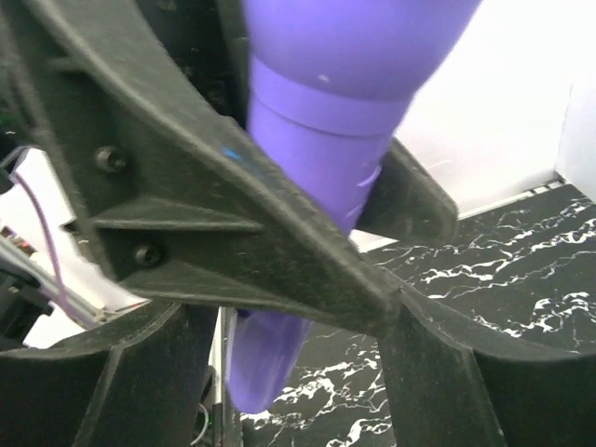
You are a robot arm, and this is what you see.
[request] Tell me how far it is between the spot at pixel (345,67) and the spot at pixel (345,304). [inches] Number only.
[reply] 1.9
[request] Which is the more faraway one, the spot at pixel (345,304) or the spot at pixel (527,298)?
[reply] spot at pixel (527,298)
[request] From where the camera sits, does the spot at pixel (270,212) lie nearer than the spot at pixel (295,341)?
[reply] yes
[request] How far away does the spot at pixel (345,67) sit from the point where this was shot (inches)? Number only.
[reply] 2.5
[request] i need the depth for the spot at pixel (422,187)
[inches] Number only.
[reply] 4.0
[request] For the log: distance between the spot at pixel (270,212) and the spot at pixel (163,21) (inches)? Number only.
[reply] 2.8
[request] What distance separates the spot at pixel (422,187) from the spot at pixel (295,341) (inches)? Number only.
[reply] 2.4
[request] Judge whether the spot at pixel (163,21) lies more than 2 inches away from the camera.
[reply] yes
